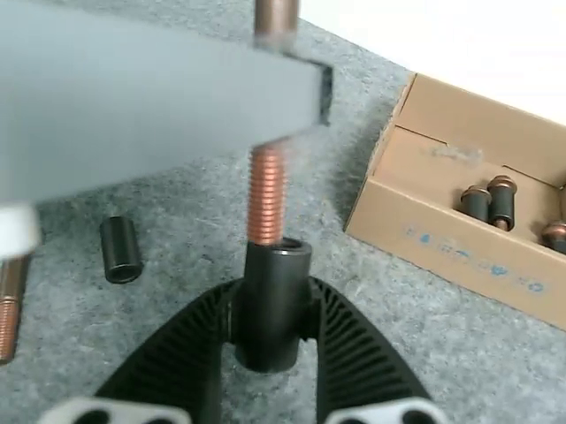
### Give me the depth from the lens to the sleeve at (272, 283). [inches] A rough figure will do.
4 in

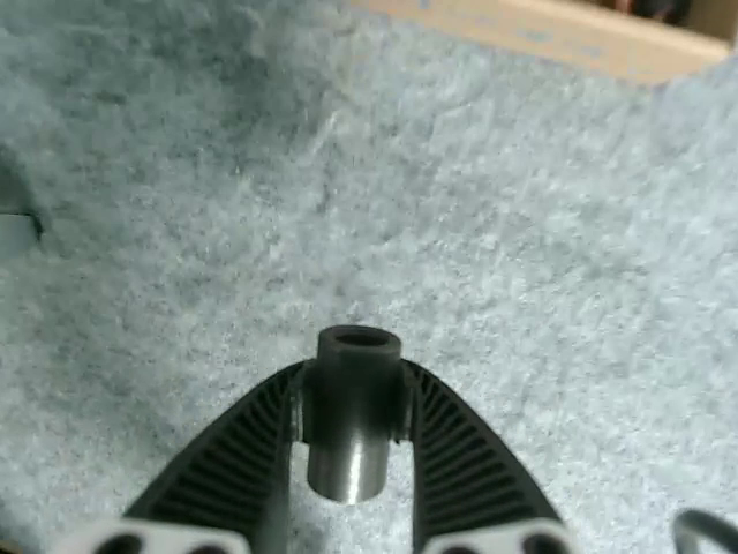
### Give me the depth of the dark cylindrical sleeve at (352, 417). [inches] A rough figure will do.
4 in

